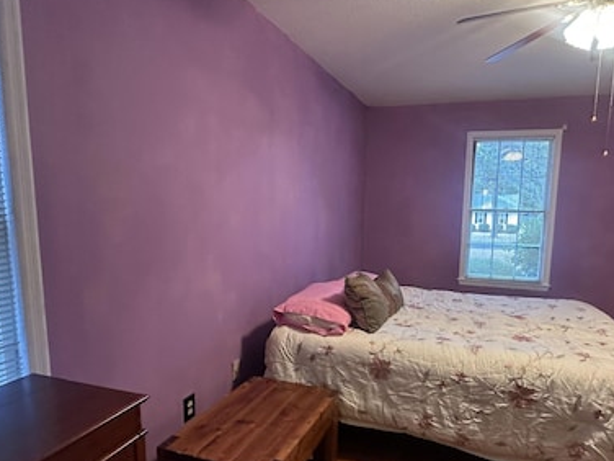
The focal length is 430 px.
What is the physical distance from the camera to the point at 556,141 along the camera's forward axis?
396cm

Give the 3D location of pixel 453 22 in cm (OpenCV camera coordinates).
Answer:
(85, -118, 246)

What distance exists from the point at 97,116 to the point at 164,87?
37 cm

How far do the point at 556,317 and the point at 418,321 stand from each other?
0.93 metres

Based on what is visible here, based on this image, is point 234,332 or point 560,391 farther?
point 234,332

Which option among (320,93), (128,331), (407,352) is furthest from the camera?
(320,93)

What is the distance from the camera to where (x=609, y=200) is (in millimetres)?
3803

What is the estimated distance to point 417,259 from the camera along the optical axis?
14.9 ft

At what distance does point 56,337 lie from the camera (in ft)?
4.75

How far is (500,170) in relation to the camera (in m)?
4.22

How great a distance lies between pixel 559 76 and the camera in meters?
3.37

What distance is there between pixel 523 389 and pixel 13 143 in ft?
7.00

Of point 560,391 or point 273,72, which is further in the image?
point 273,72

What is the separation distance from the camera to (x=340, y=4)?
235cm

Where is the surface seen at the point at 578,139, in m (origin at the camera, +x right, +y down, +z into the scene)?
(2.59, -0.85, 3.88)

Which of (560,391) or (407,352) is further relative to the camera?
(407,352)

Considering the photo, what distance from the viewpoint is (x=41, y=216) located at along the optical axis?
4.64 feet

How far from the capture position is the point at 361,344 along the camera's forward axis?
85.1 inches

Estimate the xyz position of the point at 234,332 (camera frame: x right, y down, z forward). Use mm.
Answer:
(-390, 576, 2369)

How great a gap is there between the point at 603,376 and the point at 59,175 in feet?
7.40

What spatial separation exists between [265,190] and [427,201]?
2.38 meters

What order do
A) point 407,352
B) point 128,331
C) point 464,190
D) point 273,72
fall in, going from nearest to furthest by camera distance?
1. point 128,331
2. point 407,352
3. point 273,72
4. point 464,190

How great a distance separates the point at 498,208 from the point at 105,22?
3766 millimetres
